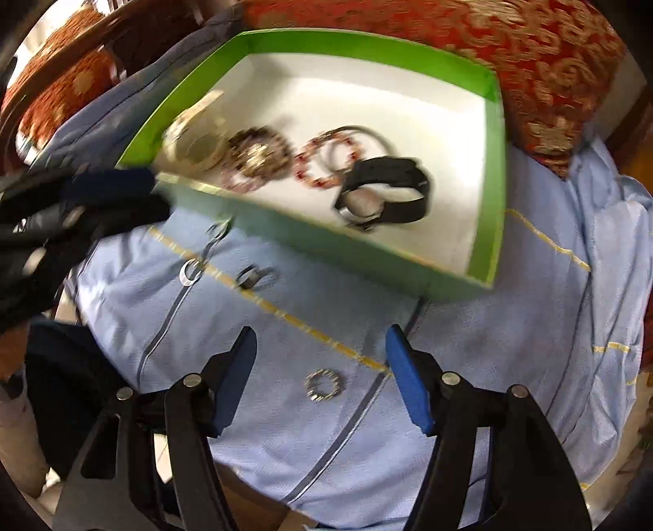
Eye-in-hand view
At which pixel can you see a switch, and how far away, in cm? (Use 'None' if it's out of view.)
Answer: None
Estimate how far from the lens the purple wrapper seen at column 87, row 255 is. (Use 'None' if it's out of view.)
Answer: None
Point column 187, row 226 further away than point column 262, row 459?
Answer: yes
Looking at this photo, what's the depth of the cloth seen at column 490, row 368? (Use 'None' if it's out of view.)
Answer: about 16.2 cm
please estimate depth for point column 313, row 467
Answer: about 16.0 cm
